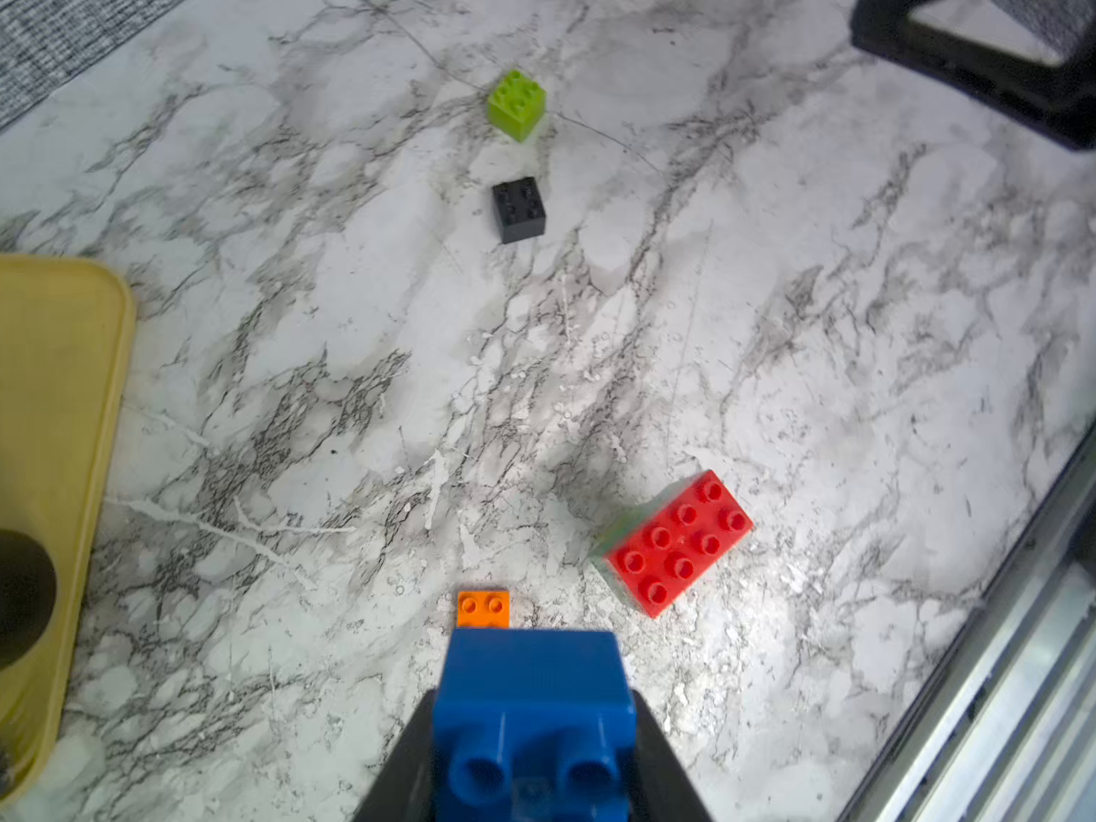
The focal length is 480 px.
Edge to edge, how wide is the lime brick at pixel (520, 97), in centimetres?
3.6cm
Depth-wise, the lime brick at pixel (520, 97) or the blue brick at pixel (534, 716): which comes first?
the blue brick
